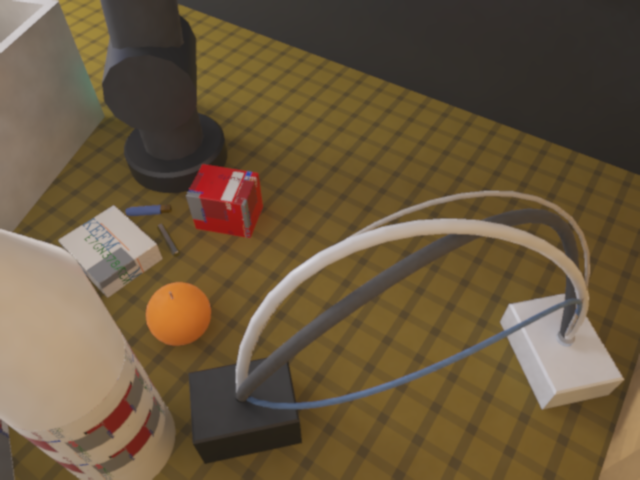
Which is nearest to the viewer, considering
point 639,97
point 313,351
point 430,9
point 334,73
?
point 313,351

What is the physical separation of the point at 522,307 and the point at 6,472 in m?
0.483

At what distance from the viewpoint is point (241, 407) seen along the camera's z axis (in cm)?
43.9

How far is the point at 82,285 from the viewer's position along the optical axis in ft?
0.996

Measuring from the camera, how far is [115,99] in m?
0.563

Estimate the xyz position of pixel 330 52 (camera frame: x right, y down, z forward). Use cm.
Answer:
(1.6, -29.4, 83.8)

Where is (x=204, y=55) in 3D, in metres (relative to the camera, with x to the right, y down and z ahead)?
(-0.186, -0.298, 0.862)

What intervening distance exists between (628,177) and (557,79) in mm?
156

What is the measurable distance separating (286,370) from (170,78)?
32.1cm

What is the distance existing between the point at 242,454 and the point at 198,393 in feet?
0.230

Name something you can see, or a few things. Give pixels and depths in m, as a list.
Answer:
- plug (148,210): 0.641 m
- box (111,250): 0.579 m

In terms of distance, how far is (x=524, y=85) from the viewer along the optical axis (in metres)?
0.690

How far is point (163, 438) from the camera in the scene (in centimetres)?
44.9

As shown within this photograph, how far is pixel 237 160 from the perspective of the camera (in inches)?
27.84

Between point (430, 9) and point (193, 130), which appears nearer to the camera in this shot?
point (193, 130)

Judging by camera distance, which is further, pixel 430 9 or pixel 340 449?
pixel 430 9

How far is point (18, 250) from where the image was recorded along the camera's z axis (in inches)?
10.78

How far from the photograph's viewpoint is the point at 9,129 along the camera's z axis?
1.967ft
